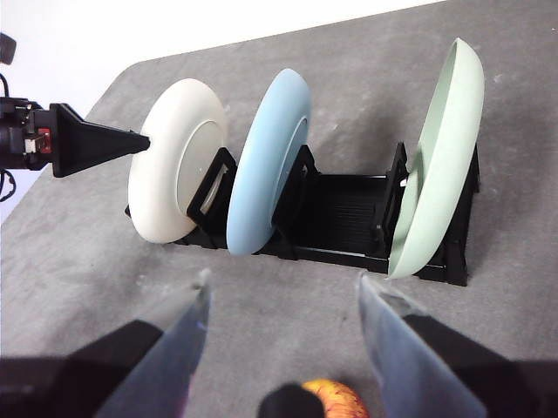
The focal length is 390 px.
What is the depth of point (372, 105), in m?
0.549
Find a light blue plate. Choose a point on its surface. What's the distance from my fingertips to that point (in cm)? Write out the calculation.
Where the fingertips would meet: pixel (285, 283), depth ~ 13.4 cm
Light blue plate: pixel (277, 132), depth ~ 32.5 cm
Forward = object depth - fingertip depth = 32.5 - 13.4 = 19.1 cm
Right of the fingertips ~ -0.7 cm
Down from the fingertips ~ -8.8 cm
Total distance = sqrt(forward**2 + right**2 + down**2) = sqrt(19.1**2 + (-0.7)**2 + (-8.8)**2) = 21.0 cm
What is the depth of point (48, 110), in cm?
34.1
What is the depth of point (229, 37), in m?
0.830
